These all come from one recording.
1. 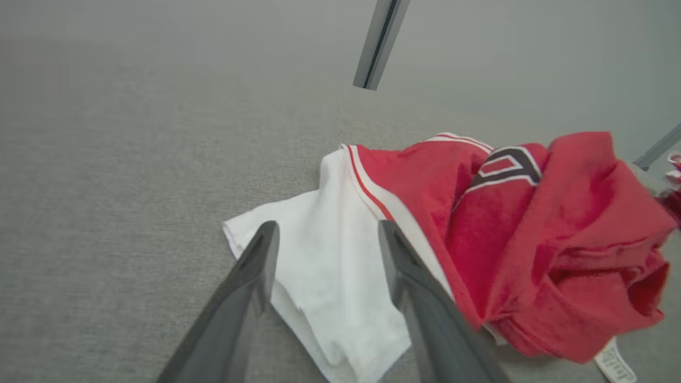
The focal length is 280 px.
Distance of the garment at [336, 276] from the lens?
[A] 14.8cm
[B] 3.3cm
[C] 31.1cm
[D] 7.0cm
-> A
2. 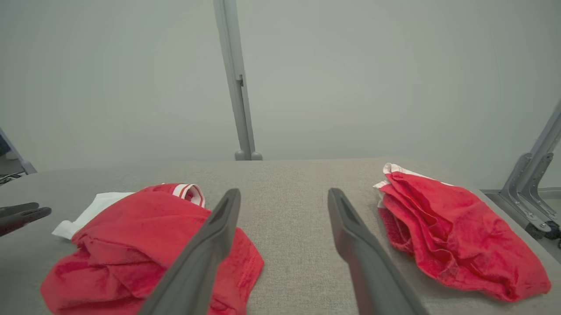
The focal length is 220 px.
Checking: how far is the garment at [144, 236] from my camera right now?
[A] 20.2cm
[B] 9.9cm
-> A
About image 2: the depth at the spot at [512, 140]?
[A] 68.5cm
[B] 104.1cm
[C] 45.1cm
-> A
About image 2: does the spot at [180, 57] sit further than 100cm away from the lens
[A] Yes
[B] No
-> B
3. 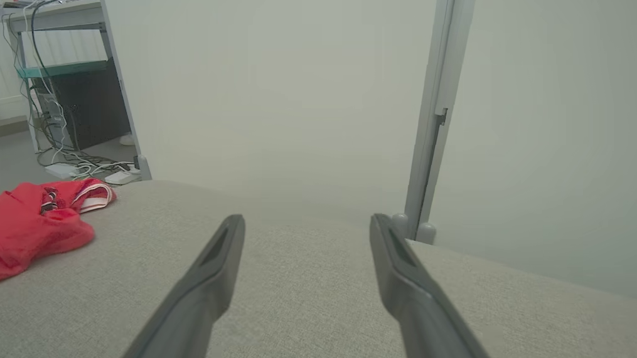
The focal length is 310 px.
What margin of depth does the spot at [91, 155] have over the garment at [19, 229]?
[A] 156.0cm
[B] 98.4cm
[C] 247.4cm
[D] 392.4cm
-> A
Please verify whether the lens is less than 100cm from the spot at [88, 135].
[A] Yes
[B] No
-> B
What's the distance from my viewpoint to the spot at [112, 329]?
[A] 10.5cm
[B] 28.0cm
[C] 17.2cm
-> B
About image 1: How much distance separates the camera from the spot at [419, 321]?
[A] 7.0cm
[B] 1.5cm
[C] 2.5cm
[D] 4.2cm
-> A
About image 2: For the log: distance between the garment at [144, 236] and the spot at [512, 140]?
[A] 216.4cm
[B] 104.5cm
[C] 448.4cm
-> B
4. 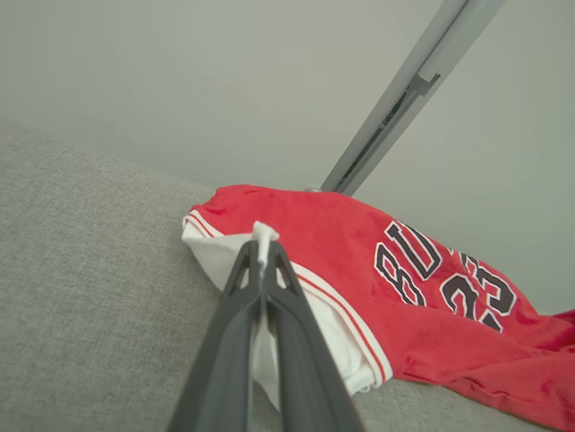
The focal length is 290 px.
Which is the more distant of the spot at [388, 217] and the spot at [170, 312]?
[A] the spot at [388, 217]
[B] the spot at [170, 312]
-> A
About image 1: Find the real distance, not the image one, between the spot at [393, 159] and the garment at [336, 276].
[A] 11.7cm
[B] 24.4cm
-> A
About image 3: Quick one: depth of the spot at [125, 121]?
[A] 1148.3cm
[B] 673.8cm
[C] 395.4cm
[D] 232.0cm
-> D
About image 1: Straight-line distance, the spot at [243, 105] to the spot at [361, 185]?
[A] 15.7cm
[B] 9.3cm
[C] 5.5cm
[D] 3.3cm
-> A
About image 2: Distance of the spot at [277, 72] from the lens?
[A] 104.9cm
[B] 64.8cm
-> B
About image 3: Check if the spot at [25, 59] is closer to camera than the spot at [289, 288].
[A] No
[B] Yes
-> A
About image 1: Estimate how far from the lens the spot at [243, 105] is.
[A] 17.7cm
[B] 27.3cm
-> B
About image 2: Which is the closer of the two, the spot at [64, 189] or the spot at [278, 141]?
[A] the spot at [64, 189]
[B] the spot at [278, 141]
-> A
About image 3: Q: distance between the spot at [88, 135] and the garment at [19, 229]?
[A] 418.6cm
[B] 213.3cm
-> B
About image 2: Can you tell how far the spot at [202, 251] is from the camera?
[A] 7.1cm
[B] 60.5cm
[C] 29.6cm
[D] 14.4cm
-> A
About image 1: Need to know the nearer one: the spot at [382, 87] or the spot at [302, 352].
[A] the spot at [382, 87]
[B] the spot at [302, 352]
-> B
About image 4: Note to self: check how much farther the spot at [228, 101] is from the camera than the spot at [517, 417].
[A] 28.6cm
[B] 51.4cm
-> A
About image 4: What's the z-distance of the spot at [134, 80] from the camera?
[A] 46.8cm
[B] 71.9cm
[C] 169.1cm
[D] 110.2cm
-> A
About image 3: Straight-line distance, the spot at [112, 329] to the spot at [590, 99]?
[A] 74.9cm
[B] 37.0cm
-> A
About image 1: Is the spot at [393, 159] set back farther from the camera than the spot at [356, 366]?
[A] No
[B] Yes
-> B
